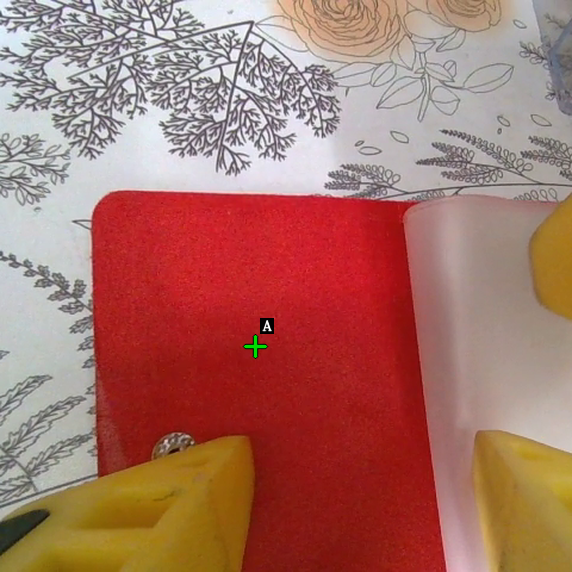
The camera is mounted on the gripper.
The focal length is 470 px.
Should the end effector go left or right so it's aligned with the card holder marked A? Left.
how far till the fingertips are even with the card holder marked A 1.7cm.
